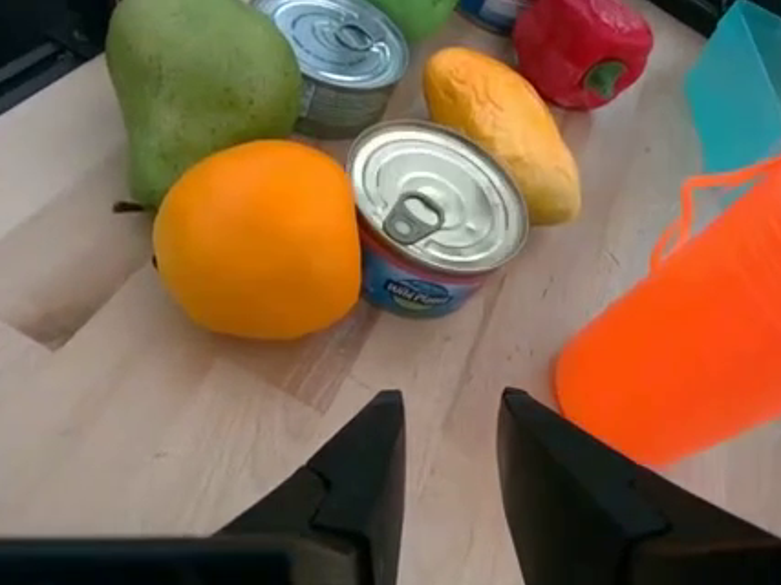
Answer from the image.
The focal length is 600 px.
1. What's the orange-yellow fruit near (255, 234)'s width, in millimeters? Format: JSON
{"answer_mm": 69}
2. Which has more distance from the camera: the orange-yellow fruit near (255, 234) or the can near (438, 198)? Format: JSON
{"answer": "can"}
3. Tell me how far it is between the can near (438, 198) and the orange-yellow fruit near (255, 234). [millimeters] Format: JSON
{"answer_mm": 99}
